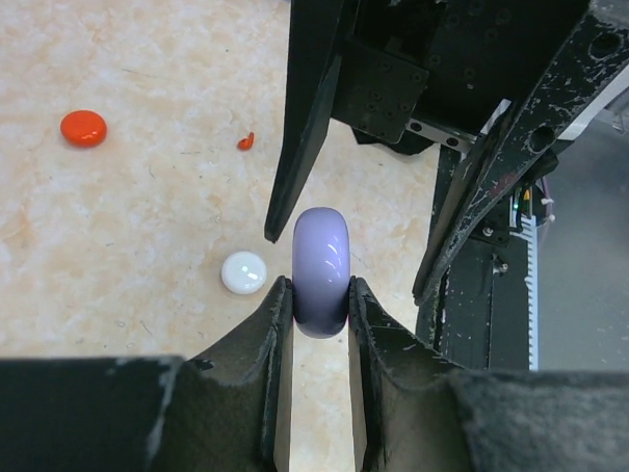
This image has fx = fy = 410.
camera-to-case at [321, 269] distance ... 5.2 inches.
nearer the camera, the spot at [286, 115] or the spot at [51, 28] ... The spot at [286, 115].
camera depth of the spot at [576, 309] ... 20.9 inches.
